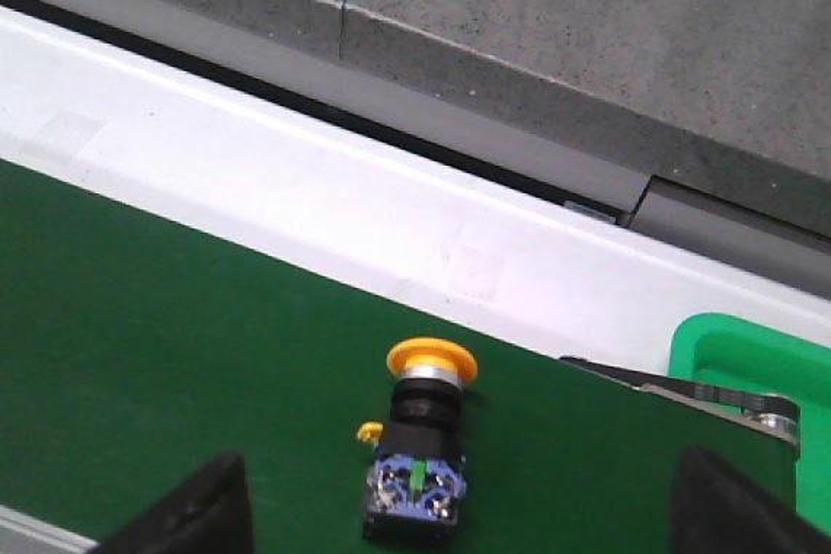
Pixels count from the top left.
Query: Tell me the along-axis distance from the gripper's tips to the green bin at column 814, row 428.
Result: 28 cm
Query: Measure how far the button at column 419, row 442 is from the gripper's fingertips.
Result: 16 cm
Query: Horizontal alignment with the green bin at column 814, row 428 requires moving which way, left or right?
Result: Right
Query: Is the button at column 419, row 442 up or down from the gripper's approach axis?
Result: Down
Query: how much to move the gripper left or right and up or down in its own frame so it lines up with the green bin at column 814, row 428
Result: 20 cm right, 15 cm down
